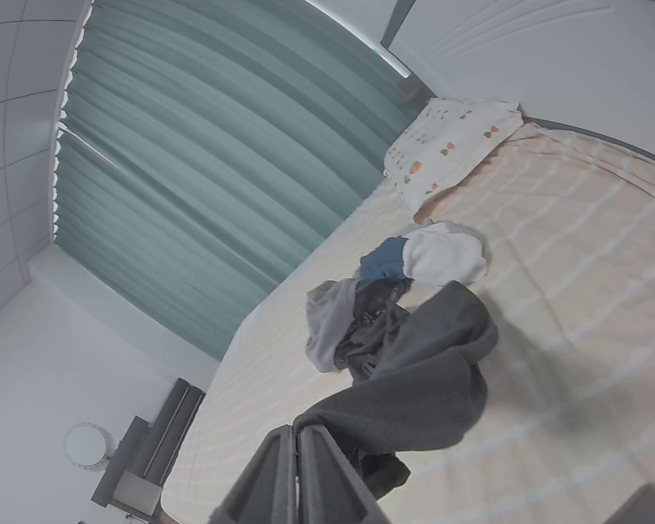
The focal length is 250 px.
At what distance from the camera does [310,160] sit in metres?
1.589

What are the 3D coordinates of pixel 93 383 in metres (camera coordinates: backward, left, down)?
(-1.866, 2.570, 1.293)

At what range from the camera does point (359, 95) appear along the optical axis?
4.502 ft

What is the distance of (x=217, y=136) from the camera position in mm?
1525

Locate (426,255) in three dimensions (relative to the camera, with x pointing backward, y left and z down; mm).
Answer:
(-466, -185, -14)

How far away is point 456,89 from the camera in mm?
779

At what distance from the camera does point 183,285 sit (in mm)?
2257

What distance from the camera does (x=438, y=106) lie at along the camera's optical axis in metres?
0.932

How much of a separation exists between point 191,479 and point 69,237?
3.058 meters

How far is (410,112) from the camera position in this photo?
1398 mm

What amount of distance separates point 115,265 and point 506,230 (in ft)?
10.495

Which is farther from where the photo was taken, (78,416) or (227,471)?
(78,416)

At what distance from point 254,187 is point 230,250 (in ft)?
1.958

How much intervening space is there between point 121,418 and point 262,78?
340.2 centimetres

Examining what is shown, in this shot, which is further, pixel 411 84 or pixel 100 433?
pixel 100 433

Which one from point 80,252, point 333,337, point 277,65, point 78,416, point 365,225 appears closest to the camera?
point 333,337

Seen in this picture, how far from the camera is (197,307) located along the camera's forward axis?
239.6cm

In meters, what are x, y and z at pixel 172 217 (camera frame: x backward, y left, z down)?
(-1.871, 1.273, -0.401)

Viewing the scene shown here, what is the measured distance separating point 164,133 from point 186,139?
195 millimetres

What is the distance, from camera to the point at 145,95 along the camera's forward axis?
135.1 centimetres

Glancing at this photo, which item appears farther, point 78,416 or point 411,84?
point 78,416

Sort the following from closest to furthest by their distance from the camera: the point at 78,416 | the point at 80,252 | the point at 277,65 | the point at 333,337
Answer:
the point at 333,337, the point at 277,65, the point at 78,416, the point at 80,252

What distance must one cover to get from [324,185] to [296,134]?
1.214 ft
